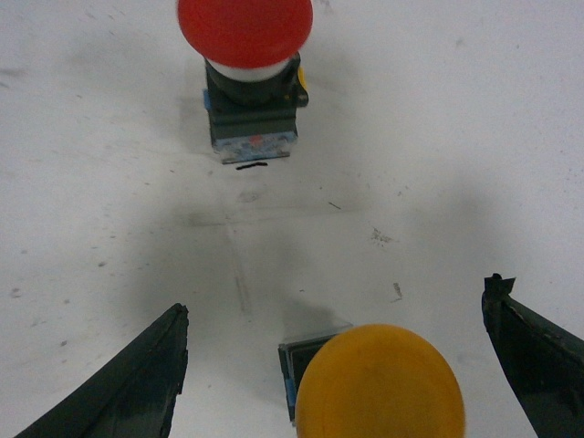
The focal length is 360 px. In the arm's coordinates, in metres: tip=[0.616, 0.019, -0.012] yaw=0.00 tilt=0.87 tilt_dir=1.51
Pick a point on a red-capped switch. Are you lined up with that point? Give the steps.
Red-capped switch: at (247, 64)
Spot straight below the gripper: (300, 320)
Offset right in the picture ≈ -0.023 m
Offset up in the picture ≈ 0.064 m
Picture right, in the arm's axes = (cos(yaw), sin(yaw)) = (cos(0.00), sin(0.00)) = (1.000, 0.000)
Picture up, in the arm's axes = (-sin(yaw), cos(yaw)) = (0.000, 1.000)
Move = offset right · picture right + offset up · picture up = -0.023 · (1.000, 0.000) + 0.064 · (0.000, 1.000) = (-0.023, 0.064) m
New position = tip + move = (0.616, 0.019) + (-0.023, 0.064) = (0.593, 0.083) m
Distance to move = √((-0.023)² + 0.064²) = 0.068 m
Lined up (within 0.02 m)? 0.068 ≥ 0.02, so no
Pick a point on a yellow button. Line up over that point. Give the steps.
Yellow button: at (379, 384)
Spot straight below the gripper: (300, 320)
Offset right in the picture ≈ 0.010 m
Offset up in the picture ≈ -0.019 m
Picture right, in the arm's axes = (cos(yaw), sin(yaw)) = (cos(0.00), sin(0.00)) = (1.000, 0.000)
Picture up, in the arm's axes = (-sin(yaw), cos(yaw)) = (0.000, 1.000)
Move = offset right · picture right + offset up · picture up = 0.010 · (1.000, 0.000) + (-0.019) · (0.000, 1.000) = (0.010, -0.019) m
New position = tip + move = (0.616, 0.019) + (0.010, -0.019) = (0.626, 0.000) m
Distance to move = √(0.010² + (-0.019)²) = 0.021 m
Lined up already (within 0.02 m)? 0.021 ≥ 0.02, so no
